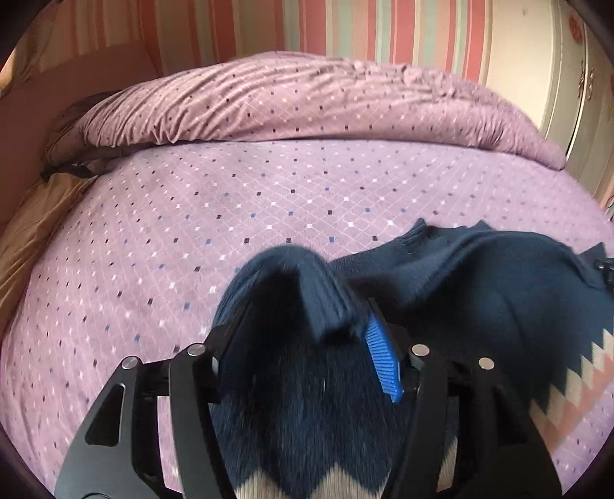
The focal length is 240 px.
Euclidean the surface at (199, 261)–the surface at (202, 278): 2.6 cm
the surface at (129, 136) depth (from camera): 45.4 cm
camera range to the surface at (199, 261): 26.7 cm
distance from camera to the surface at (202, 278): 25.1 cm
distance between the surface at (142, 197) and the surface at (129, 136): 27.2 cm
